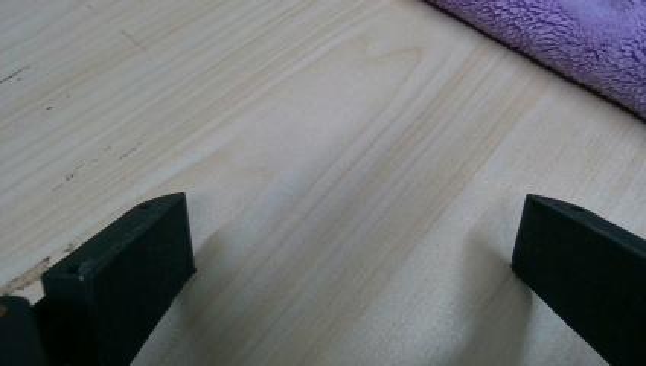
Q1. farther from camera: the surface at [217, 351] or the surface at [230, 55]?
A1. the surface at [230, 55]

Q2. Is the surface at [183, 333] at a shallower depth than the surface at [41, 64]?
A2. yes

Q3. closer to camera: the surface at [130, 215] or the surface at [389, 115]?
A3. the surface at [130, 215]

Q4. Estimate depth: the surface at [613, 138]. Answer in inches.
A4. roughly 4.7 in

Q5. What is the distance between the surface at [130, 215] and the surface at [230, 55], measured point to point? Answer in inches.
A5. roughly 3.4 in

